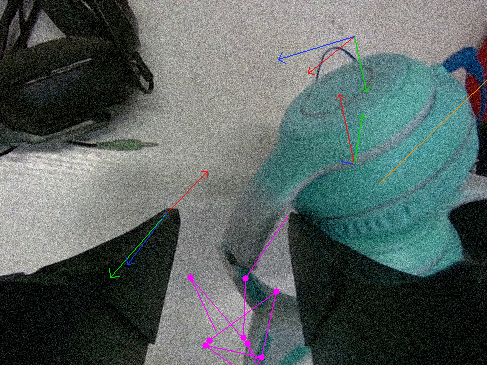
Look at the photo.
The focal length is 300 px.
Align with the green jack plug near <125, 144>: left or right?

left

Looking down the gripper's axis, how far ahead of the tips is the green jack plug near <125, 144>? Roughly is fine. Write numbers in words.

ten centimetres

